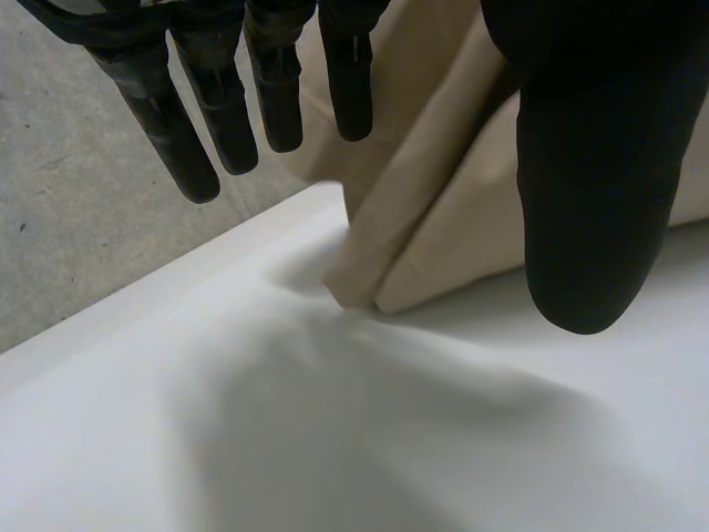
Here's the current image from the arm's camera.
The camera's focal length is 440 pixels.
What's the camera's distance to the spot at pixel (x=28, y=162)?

42.3 centimetres.

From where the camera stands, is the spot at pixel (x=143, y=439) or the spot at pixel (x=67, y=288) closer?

The spot at pixel (x=143, y=439).

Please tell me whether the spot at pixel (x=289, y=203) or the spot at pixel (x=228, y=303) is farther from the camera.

The spot at pixel (x=289, y=203).

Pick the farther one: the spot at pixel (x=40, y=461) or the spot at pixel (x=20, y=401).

The spot at pixel (x=20, y=401).

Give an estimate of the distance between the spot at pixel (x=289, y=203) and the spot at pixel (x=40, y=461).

38.7 centimetres.

